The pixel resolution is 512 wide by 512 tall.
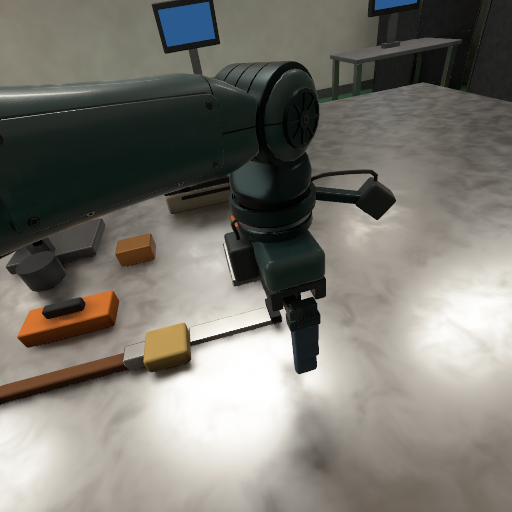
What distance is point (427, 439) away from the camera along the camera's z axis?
32.0 cm

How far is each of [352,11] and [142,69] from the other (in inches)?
118.81

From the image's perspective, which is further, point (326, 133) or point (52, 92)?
point (326, 133)

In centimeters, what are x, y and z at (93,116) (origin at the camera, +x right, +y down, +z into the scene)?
(-6.2, -5.3, 11.7)

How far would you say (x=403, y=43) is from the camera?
10.741ft

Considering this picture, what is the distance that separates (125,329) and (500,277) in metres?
0.592

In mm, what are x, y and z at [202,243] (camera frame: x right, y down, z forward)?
(-114, -27, 654)

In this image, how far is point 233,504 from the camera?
29.9 cm

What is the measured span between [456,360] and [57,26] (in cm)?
515.5

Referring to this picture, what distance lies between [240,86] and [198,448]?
0.357m

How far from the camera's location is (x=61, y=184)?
0.115 metres

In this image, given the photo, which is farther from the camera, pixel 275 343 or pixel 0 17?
pixel 0 17

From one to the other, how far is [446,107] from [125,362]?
1325mm

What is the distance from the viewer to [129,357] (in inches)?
16.56

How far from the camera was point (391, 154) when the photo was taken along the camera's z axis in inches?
34.53

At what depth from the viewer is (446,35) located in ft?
11.251

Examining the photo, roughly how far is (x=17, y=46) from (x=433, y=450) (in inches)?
211.36

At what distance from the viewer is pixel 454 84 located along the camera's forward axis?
3.791 m

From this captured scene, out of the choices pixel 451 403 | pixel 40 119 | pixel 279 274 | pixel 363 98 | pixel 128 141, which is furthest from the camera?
pixel 363 98

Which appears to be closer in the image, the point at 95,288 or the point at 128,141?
the point at 128,141

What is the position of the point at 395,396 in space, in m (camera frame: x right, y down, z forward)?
(0.162, 0.163, 0.358)

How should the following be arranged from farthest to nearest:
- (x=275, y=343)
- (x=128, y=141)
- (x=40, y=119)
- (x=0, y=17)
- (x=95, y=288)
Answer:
1. (x=0, y=17)
2. (x=95, y=288)
3. (x=275, y=343)
4. (x=128, y=141)
5. (x=40, y=119)

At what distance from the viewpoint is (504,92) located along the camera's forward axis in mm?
2733
